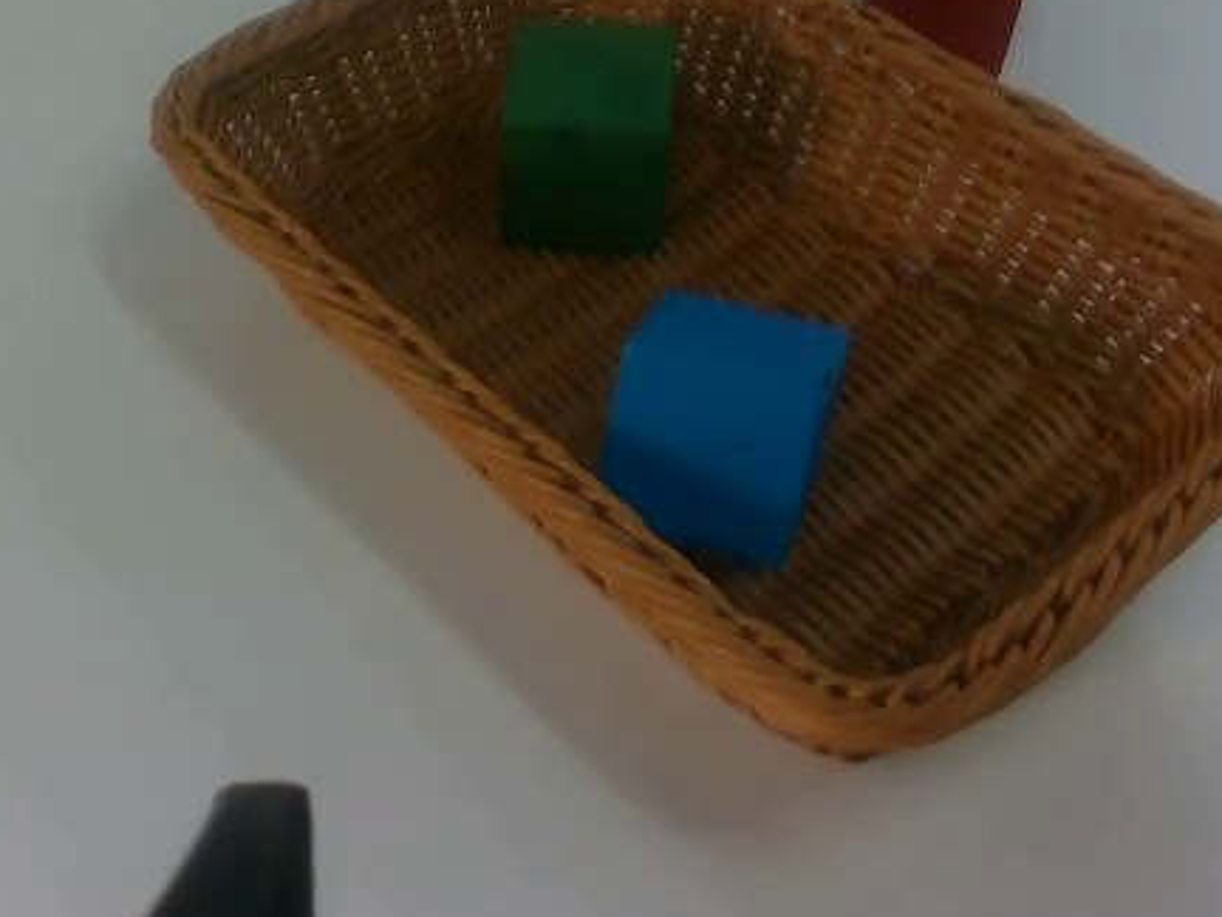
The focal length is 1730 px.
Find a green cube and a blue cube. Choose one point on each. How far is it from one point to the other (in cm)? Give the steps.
Green cube: at (589, 91), depth ≈ 50.6 cm
Blue cube: at (722, 403), depth ≈ 42.1 cm
Offset across the image ≈ 9.4 cm
Depth offset = 50.6 − 42.1 = 8.5 cm
Straight-line distance = √(offset across the image² + depth offset²) = √(9.4² + 8.5²) = 12.7 cm
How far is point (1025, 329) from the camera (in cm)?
50.2
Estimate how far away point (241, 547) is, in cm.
48.3
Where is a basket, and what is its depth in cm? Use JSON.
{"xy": [1042, 431], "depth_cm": 48.5}
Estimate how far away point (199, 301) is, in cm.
54.5
